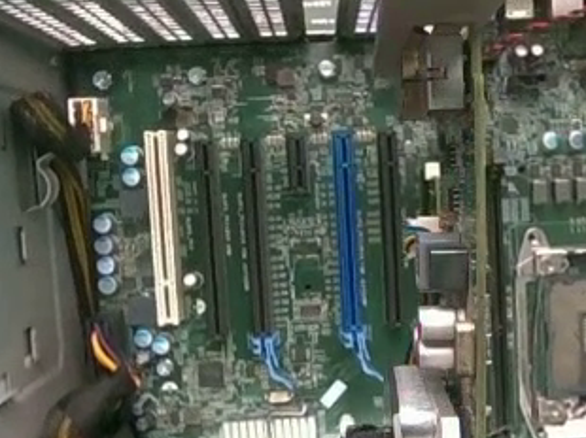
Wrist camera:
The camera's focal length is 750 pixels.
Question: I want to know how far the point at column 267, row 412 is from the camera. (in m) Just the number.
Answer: 0.348

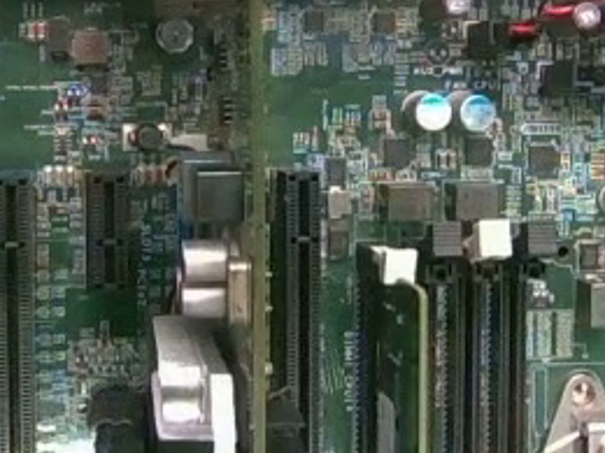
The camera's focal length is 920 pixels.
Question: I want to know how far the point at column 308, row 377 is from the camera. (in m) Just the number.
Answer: 0.208

